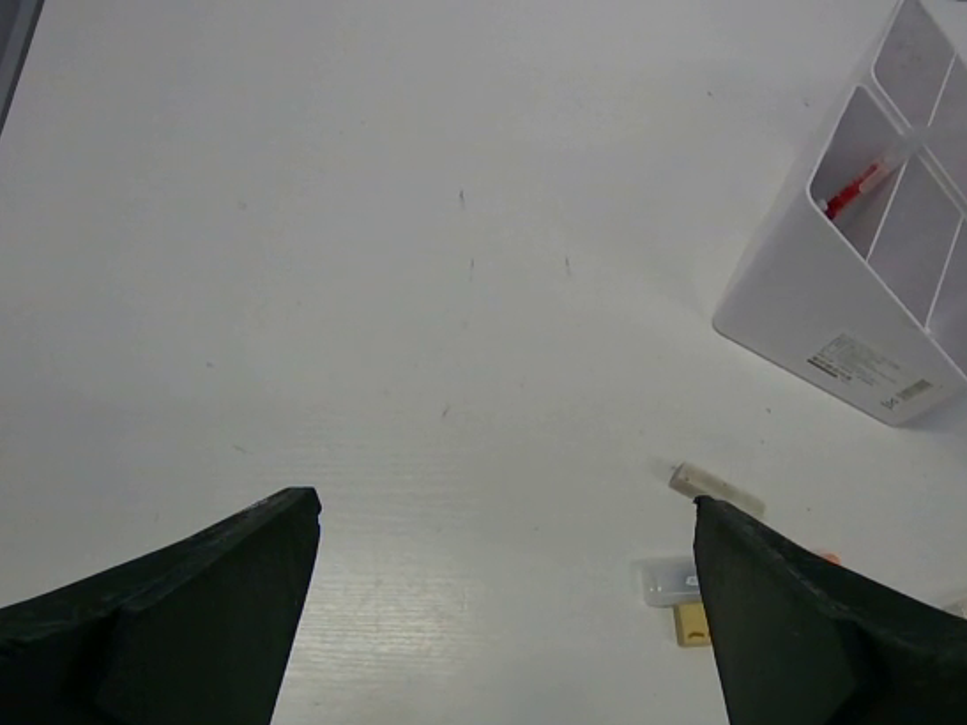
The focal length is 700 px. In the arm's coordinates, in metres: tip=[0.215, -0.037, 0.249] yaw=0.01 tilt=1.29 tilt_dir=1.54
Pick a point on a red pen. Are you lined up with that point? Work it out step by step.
Red pen: pixel (854, 186)
Spot straight below the gripper: (452, 636)
Error right in the picture: about 0.216 m
Error up in the picture: about 0.247 m
Picture right, in the arm's axes = (cos(yaw), sin(yaw)) = (cos(0.01), sin(0.01)) = (1.000, 0.010)
Picture up, in the arm's axes = (-sin(yaw), cos(yaw)) = (-0.010, 1.000)
Move = error right * picture right + error up * picture up = 0.216 * (1.000, 0.010) + 0.247 * (-0.010, 1.000) = (0.214, 0.249) m
Goal = tip + move = (0.215, -0.037) + (0.214, 0.249) = (0.429, 0.212) m
Length of the move = sqrt(0.214^2 + 0.249^2) = 0.328 m
Lined up (within 0.02 m)? 0.328 >= 0.02, so no
